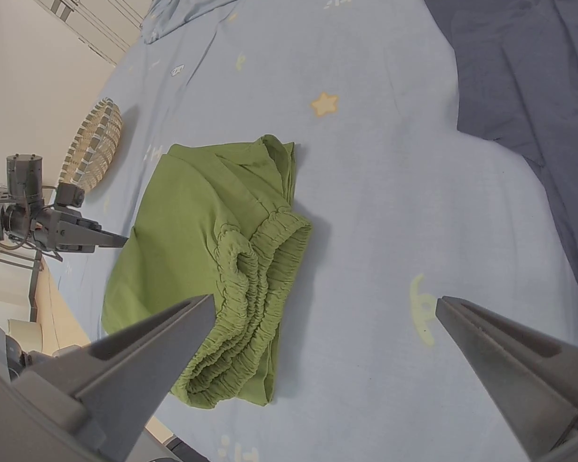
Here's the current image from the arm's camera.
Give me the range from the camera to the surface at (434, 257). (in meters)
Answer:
Approx. 0.171m.
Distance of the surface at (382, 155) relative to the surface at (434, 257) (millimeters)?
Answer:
Approx. 104mm.
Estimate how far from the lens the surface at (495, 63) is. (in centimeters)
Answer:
Approx. 15.4cm.
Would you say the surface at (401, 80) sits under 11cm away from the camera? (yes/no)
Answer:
No.
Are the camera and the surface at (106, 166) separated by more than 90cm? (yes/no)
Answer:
No.
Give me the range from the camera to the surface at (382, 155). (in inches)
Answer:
Approx. 8.2in.
